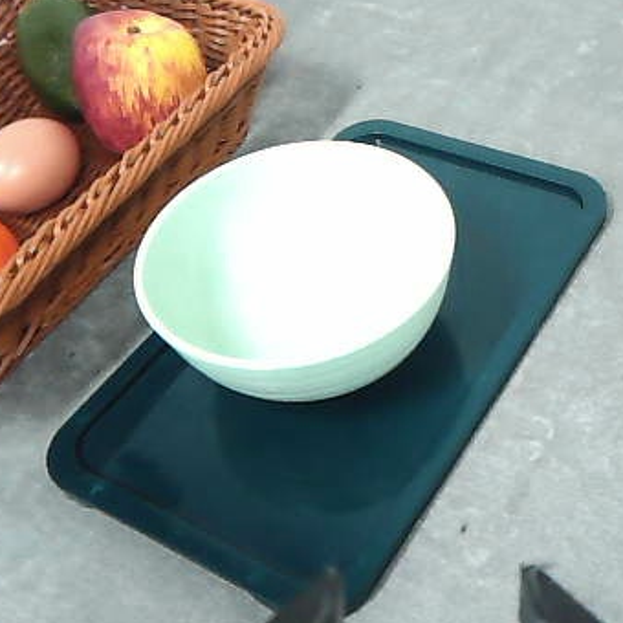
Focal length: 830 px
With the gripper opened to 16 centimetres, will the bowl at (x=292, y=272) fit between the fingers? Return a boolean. True
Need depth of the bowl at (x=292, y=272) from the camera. It's 39.8 centimetres away.
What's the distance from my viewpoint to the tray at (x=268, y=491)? Close to 34.5 centimetres.
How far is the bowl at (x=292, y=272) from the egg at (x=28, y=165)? Best guess: 15.6 centimetres.
